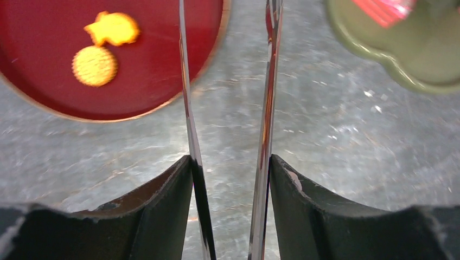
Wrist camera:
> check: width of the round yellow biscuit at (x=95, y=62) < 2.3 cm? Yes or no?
No
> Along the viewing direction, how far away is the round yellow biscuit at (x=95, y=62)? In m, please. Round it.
0.28 m
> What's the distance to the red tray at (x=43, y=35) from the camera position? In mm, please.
293 mm
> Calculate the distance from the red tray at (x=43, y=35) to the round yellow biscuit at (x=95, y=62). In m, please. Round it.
0.08 m
